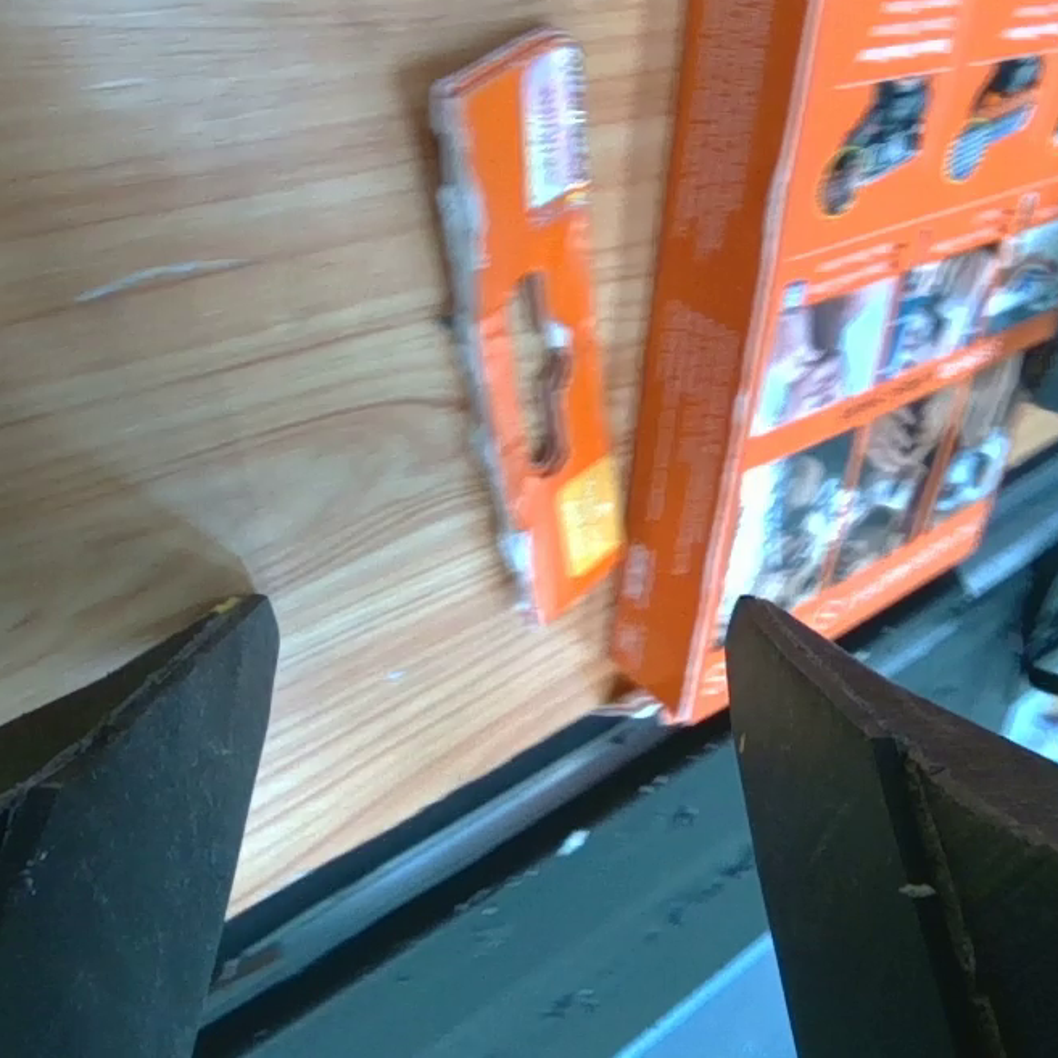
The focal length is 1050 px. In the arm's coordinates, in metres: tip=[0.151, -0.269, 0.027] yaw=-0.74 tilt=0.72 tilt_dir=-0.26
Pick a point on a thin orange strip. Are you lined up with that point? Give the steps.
Thin orange strip: at (533, 335)
Spot straight below the gripper: (405, 545)
Offset right in the picture ≈ 0.023 m
Offset up in the picture ≈ 0.029 m
Picture right, in the arm's axes = (cos(yaw), sin(yaw)) = (cos(-0.74), sin(-0.74)) = (0.738, -0.674)
Picture up, in the arm's axes = (-sin(yaw), cos(yaw)) = (0.674, 0.738)
Move = offset right · picture right + offset up · picture up = 0.023 · (0.738, -0.674) + 0.029 · (0.674, 0.738) = (0.037, 0.006) m
New position = tip + move = (0.151, -0.269) + (0.037, 0.006) = (0.188, -0.263) m
Distance to move = √(0.037² + 0.006²) = 0.037 m
Lined up (within 0.02 m)? 0.037 ≥ 0.02, so no
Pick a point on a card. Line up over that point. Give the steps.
Card: at (884, 261)
Spot straight below the gripper: (405, 545)
Offset right in the picture ≈ 0.075 m
Offset up in the picture ≈ 0.038 m
Picture right, in the arm's axes = (cos(yaw), sin(yaw)) = (cos(-0.74), sin(-0.74)) = (0.738, -0.674)
Picture up, in the arm's axes = (-sin(yaw), cos(yaw)) = (0.674, 0.738)
Move = offset right · picture right + offset up · picture up = 0.075 · (0.738, -0.674) + 0.038 · (0.674, 0.738) = (0.081, -0.023) m
New position = tip + move = (0.151, -0.269) + (0.081, -0.023) = (0.232, -0.292) m
Distance to move = √(0.081² + (-0.023)²) = 0.084 m
Lined up already (within 0.02 m)? 0.084 ≥ 0.02, so no
